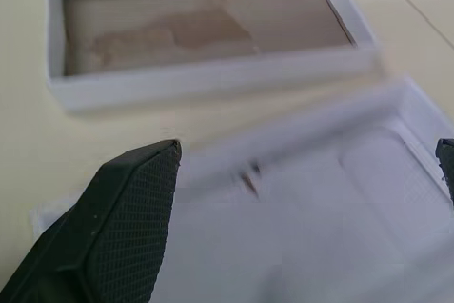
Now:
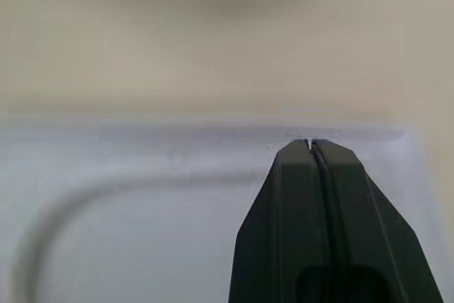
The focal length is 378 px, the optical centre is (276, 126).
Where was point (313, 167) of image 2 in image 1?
on the gripper
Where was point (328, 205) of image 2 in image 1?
on the gripper
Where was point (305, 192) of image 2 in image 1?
on the gripper
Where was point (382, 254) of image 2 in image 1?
on the gripper
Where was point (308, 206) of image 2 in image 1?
on the gripper
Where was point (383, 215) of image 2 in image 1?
on the gripper
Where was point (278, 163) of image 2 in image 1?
on the gripper
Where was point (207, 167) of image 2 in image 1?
out of view
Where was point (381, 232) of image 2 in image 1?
on the gripper
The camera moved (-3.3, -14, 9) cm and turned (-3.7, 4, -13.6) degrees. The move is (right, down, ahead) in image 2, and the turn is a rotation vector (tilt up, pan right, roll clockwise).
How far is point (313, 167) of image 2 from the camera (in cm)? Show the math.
In image 1: it moves with the camera, so can't triangulate
Depth ≈ 7.7 cm
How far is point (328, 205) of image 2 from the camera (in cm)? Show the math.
In image 1: it moves with the camera, so can't triangulate
Depth ≈ 6.8 cm
